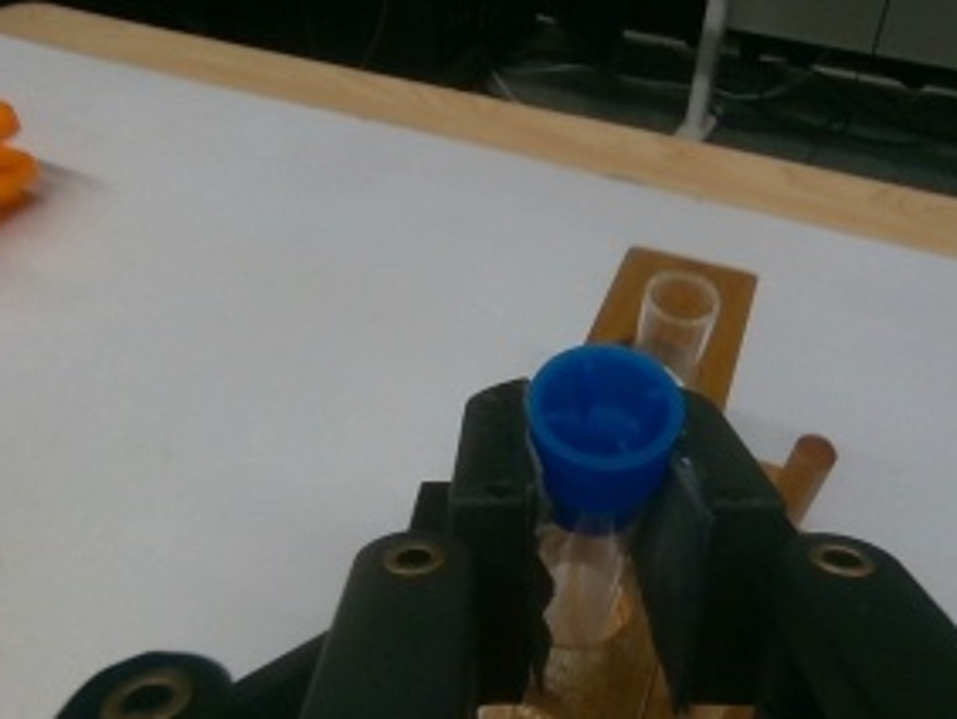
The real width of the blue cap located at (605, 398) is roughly 17 millimetres.
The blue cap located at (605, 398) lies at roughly 96 millimetres from the camera.
